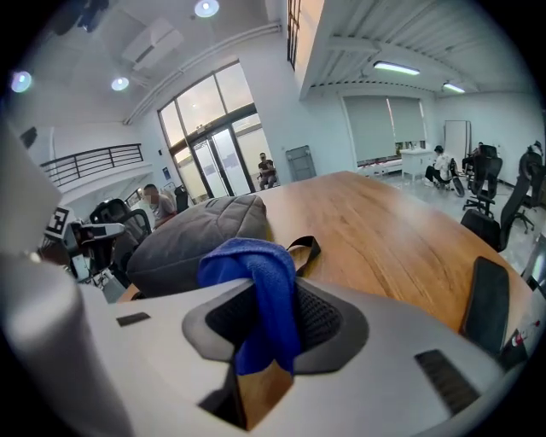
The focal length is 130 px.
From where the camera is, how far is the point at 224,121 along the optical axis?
3.36m

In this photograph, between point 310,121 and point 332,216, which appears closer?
point 332,216

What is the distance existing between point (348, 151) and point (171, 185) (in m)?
6.00

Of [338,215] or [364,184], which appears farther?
[364,184]

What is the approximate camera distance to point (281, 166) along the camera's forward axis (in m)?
3.56

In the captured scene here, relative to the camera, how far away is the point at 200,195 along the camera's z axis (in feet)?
14.55

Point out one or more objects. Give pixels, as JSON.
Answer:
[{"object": "blue cloth", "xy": [276, 294]}, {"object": "dark slab", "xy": [484, 303]}, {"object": "backpack", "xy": [195, 235]}]

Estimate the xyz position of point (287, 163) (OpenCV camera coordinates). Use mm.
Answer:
(391, -1456, 3478)

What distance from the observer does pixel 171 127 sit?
3468 mm

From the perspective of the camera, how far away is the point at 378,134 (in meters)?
2.80

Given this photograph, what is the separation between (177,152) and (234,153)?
2288 mm

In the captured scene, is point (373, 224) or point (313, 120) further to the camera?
point (313, 120)

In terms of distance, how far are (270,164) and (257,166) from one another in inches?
23.33

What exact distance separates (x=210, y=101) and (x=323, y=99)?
11.382 feet

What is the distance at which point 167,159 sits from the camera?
3.70 m

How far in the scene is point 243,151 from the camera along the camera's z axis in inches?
148.56

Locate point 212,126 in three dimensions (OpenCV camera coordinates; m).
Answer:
(-1.995, -2.840, 3.434)

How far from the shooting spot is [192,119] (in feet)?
11.04
